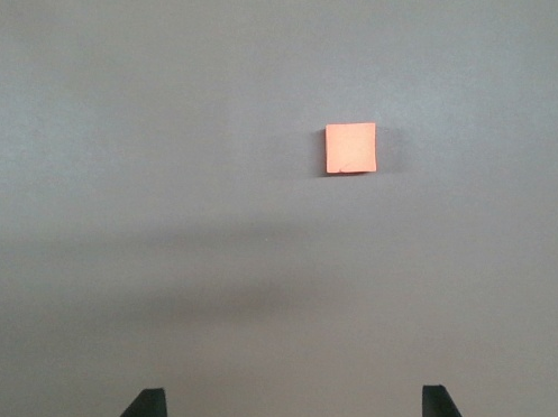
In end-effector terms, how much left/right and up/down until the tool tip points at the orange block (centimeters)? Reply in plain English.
It needs 4.7 centimeters to the right and 13.2 centimeters up.
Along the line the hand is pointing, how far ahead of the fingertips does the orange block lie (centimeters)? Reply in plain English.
39.4 centimeters or so.
